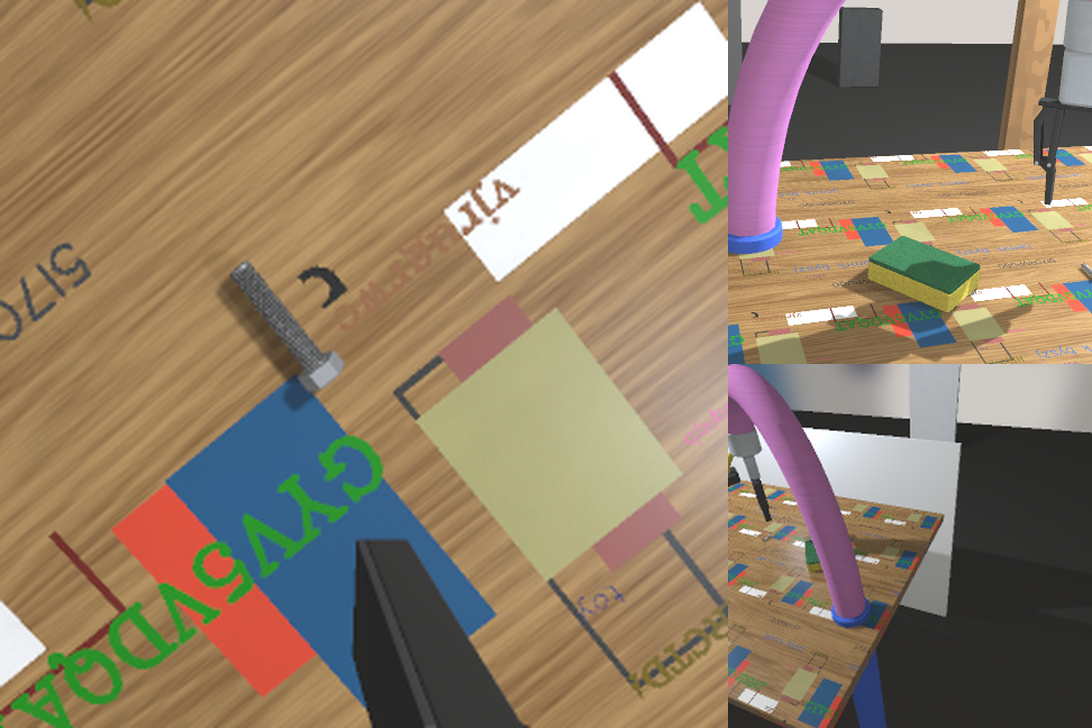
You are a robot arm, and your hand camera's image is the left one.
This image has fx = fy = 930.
Prompt: How far off is the bolt at (287, 331) from whoever took this picture, in inches? Return JSON.
Response: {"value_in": 8.4}

Prompt: If I'm looking through this camera, how far away is the point at (124, 220), in inches? Return JSON.
Response: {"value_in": 8.2}

Prompt: Work out how far the point at (204, 18) is from the camera's viewpoint. In inches, please. Return JSON.
Response: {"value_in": 8.0}

Prompt: What's the depth of the point at (188, 517) in this frame, in inches? Return JSON.
Response: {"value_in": 8.8}

Prompt: Tell me the distance from the viewpoint to the point at (600, 459). In inches, please. Return JSON.
Response: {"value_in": 9.5}

Prompt: If I'm looking through this camera, how far away is the point at (100, 362), in inches? Return JSON.
Response: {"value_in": 8.4}

